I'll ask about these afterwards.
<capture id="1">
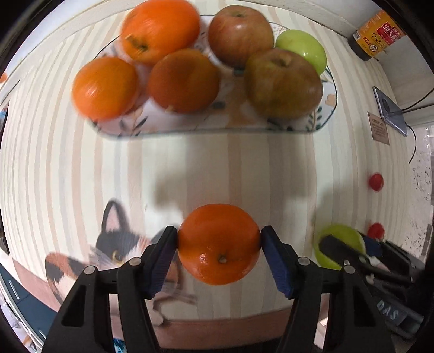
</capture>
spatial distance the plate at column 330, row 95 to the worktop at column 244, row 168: 0.130 metres.
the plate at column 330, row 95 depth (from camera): 0.133 metres.
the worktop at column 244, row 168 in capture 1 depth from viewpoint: 0.151 metres.
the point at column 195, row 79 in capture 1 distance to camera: 0.091 metres.
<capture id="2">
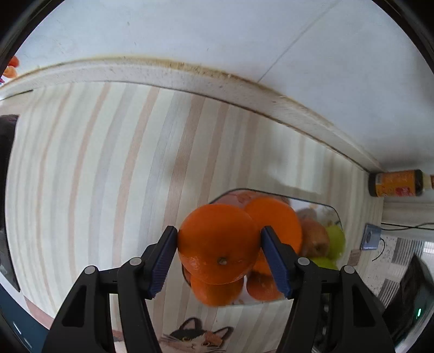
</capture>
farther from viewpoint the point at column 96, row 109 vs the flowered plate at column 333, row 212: The flowered plate at column 333, row 212.
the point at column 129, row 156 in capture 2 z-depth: 0.182 metres.
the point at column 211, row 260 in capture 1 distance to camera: 0.094 metres.
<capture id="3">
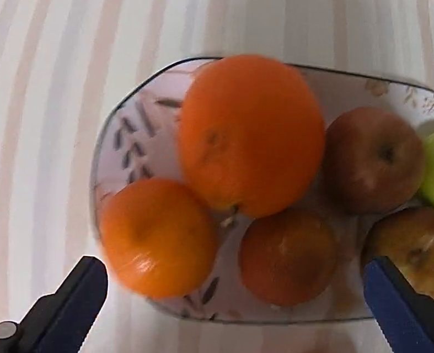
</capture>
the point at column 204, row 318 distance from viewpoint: 0.186 metres.
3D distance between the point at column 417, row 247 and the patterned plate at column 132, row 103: 0.183 metres.
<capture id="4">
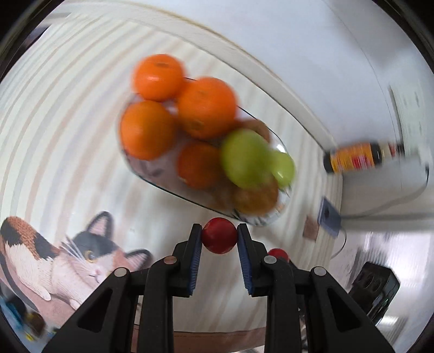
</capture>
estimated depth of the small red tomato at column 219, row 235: 0.110 metres.
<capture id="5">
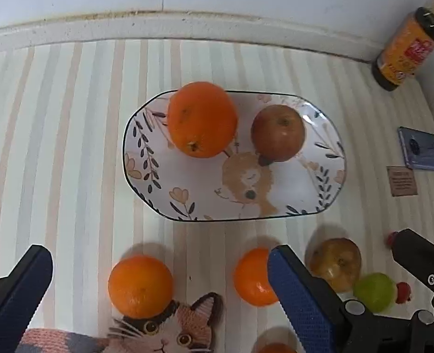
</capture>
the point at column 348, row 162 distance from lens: 0.385 metres.
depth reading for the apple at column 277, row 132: 0.301 metres.
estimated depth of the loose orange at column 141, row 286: 0.243 metres.
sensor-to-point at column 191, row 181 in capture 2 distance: 0.200 metres.
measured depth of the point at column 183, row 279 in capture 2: 0.193 metres.
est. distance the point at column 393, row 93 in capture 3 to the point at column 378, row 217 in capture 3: 0.086 metres.
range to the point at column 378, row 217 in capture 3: 0.214 metres.
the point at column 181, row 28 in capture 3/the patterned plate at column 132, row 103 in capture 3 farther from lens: The point at column 181, row 28 in capture 3.
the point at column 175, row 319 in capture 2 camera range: 0.187 metres.
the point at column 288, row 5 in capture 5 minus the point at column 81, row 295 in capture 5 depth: 0.093 metres.
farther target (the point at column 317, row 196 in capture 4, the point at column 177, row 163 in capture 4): The point at column 317, row 196 in capture 4.
